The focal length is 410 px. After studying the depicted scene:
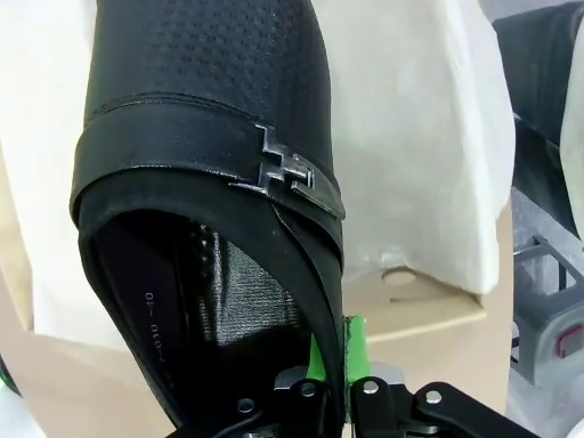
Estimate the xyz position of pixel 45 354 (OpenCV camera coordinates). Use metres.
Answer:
(-0.291, 0.158, 0.408)

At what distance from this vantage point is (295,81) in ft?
0.40

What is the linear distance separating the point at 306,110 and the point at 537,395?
6.013 ft

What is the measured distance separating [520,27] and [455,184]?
398 millimetres

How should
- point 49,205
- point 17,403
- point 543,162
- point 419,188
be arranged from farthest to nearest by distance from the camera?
point 17,403 → point 543,162 → point 49,205 → point 419,188

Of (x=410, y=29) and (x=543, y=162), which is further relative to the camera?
(x=543, y=162)

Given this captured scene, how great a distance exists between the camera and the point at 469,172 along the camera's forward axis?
0.723 feet

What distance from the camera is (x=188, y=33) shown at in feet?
0.35

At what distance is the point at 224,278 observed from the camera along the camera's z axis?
138 mm

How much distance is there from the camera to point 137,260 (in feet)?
0.38

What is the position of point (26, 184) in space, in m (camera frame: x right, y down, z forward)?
(-0.249, -0.032, 0.333)

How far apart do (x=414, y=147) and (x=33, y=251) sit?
352 mm

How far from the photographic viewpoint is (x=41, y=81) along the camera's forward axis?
264mm

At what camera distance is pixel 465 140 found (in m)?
0.21

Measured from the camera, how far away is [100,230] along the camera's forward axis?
10.3 centimetres

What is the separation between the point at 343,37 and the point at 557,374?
1.09 metres

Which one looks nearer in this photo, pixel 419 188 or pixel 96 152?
pixel 96 152

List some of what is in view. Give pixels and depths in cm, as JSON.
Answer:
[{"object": "tissue-lined box", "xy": [445, 313], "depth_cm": 25.0}]
